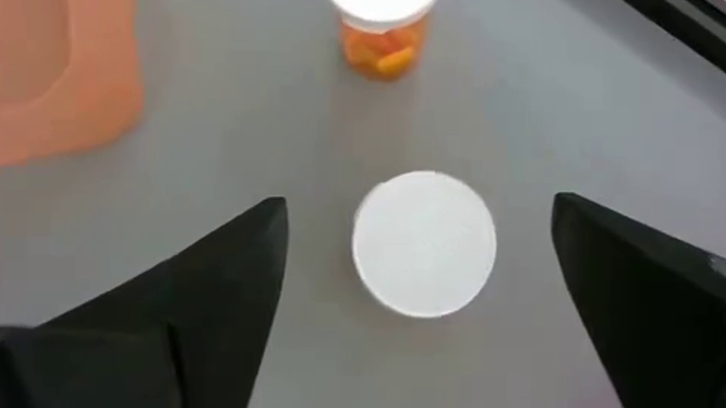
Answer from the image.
side shift to align with the orange bin located at (24, 78): Left: 17.4 centimetres.
the orange bin located at (24, 78) depth from viewpoint: 21.8 centimetres.
